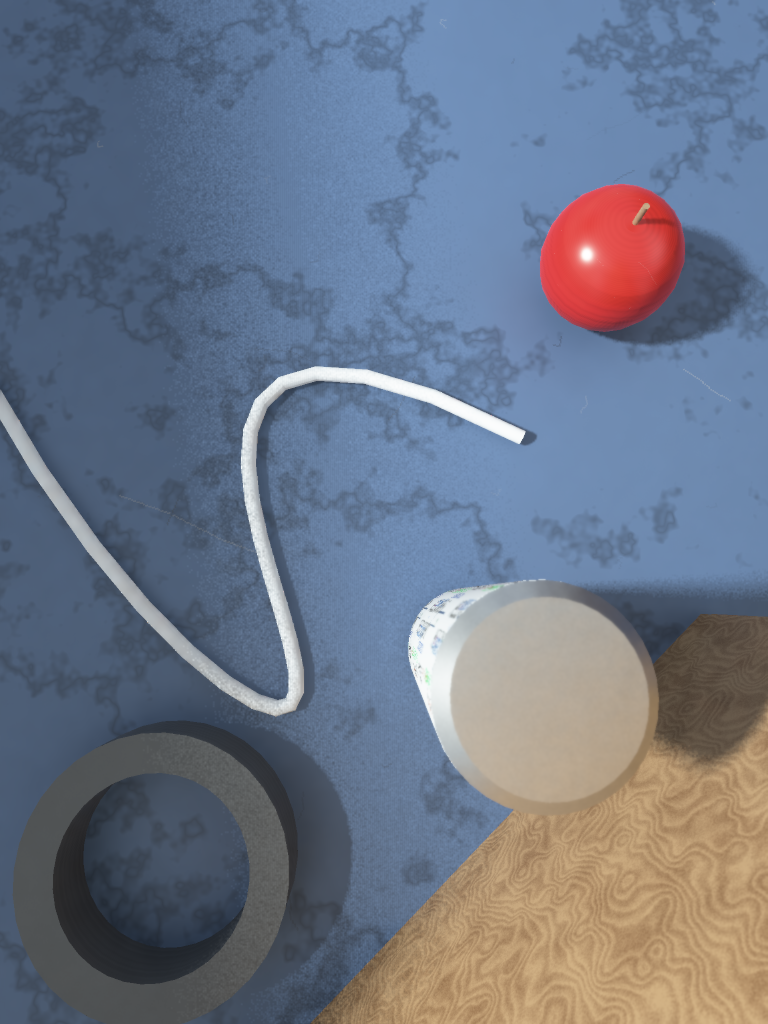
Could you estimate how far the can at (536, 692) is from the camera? around 5.4 inches
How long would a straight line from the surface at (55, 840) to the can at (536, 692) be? around 8.2 inches
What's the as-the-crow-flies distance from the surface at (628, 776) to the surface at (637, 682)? around 0.8 inches
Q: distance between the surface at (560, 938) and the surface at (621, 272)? around 9.1 inches
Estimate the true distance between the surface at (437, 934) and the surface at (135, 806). around 5.3 inches
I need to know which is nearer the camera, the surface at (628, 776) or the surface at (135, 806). the surface at (628, 776)
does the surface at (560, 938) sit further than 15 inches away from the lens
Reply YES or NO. NO
